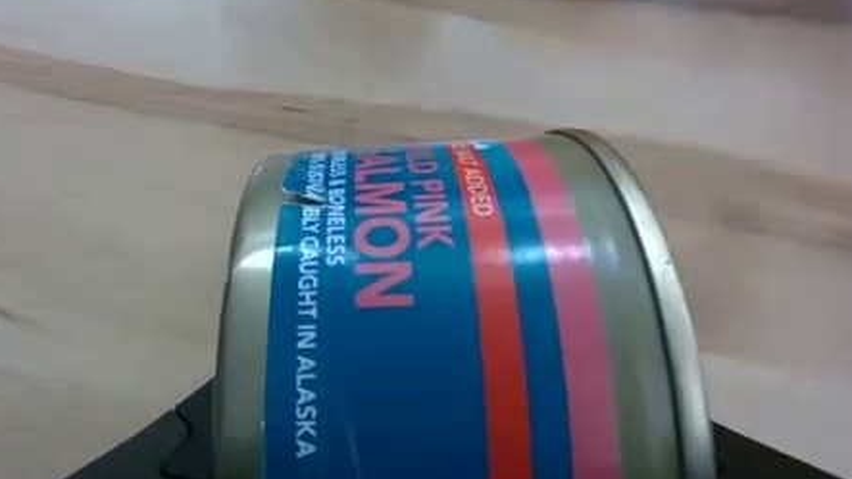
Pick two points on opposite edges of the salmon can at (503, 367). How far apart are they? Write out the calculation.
True size ≈ 5.1 cm
Opposite edges: (218, 367), (699, 367)
Size in pixels = 699 − 218 = 481 px
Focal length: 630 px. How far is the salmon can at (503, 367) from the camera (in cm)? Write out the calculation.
Depth = focal length × true size / size in pixels = 630 × 5.1 / 481 = 6.7 cm
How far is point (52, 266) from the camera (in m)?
0.162
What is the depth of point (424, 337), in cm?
6.7
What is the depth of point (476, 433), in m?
0.064
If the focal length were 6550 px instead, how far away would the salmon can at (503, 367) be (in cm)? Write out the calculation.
Depth = focal length × true size / size in pixels = 6550 × 5.1 / 481 = 69.4 cm
